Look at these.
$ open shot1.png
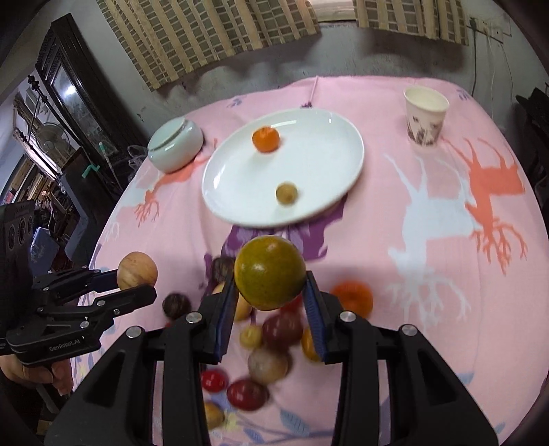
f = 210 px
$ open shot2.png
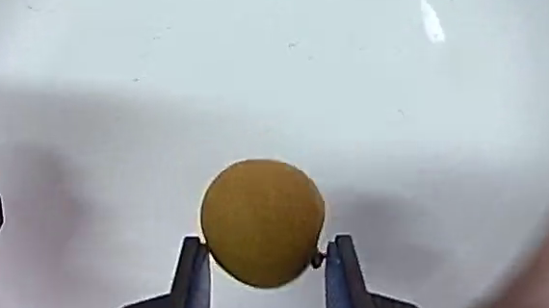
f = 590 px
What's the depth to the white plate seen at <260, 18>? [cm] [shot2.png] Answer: Approx. 23.3 centimeters.
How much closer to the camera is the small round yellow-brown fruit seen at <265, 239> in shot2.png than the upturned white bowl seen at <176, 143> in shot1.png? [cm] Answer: 27.8 centimeters.
